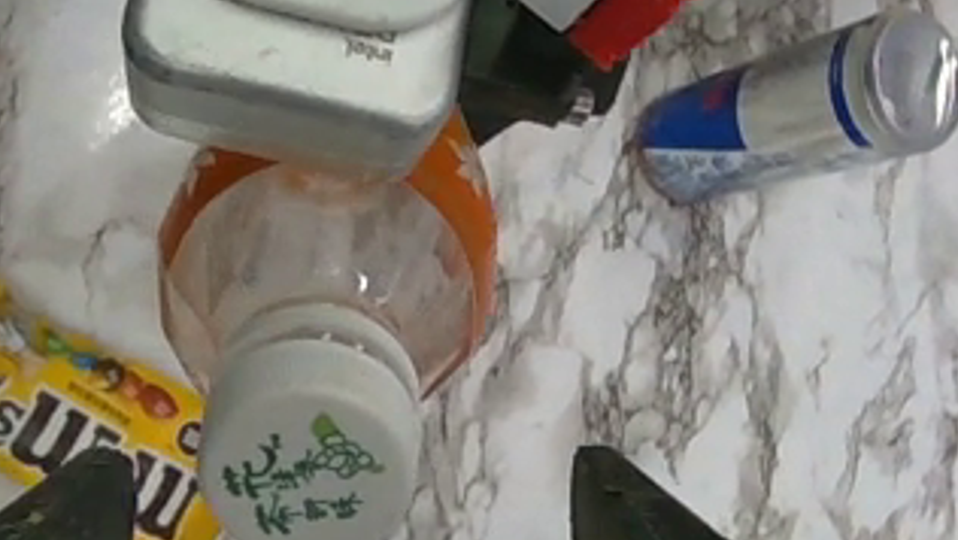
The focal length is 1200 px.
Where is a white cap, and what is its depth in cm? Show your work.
Location: (310, 444)
Opposite edges: (204, 432), (419, 432)
Size in pixels = 419 − 204 = 215 px
Physical size ≈ 2.9 cm
Distance from the camera = focal length × physical size / size in pixels = 1200 × 2.9 / 215 = 16.2 cm
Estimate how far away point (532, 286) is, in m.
0.504
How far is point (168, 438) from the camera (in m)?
0.416
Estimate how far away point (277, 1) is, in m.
0.141
